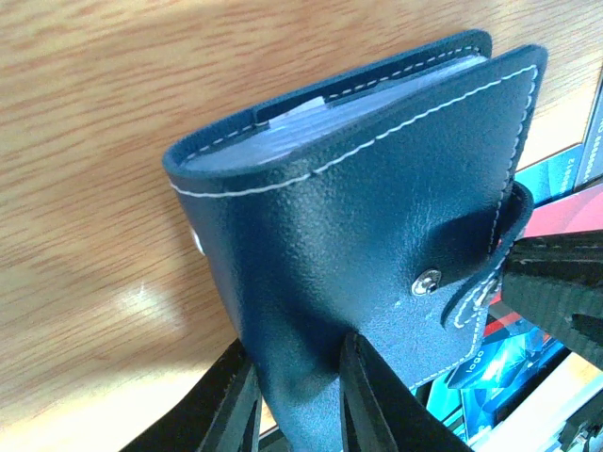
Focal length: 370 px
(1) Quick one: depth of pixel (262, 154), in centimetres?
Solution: 5.7 centimetres
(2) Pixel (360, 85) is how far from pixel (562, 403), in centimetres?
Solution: 35.9 centimetres
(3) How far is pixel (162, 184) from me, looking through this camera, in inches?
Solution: 2.6 inches
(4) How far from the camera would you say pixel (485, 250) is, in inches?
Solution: 3.8 inches
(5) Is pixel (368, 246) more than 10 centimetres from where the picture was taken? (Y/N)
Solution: N
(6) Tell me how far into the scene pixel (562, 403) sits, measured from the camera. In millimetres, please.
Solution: 305 millimetres
